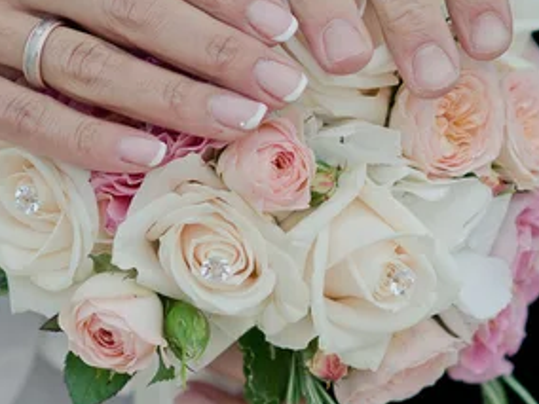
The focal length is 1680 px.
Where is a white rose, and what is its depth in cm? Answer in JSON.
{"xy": [369, 272], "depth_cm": 49.0}
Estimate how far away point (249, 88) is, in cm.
49.4
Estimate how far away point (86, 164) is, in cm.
49.7
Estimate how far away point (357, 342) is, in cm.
49.8
